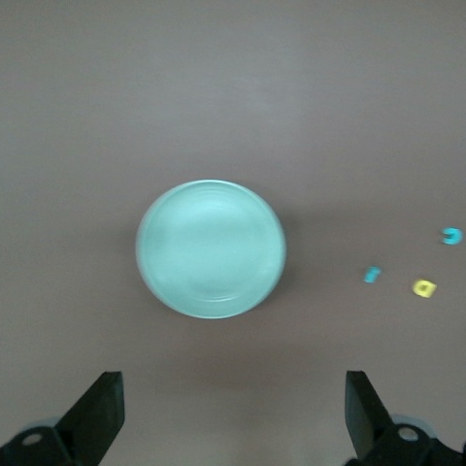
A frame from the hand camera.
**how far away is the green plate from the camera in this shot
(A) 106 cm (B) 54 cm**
B

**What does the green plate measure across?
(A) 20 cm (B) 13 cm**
A

